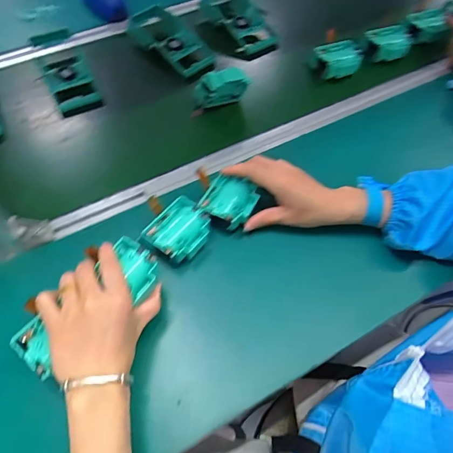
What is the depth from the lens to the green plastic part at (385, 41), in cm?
70.8
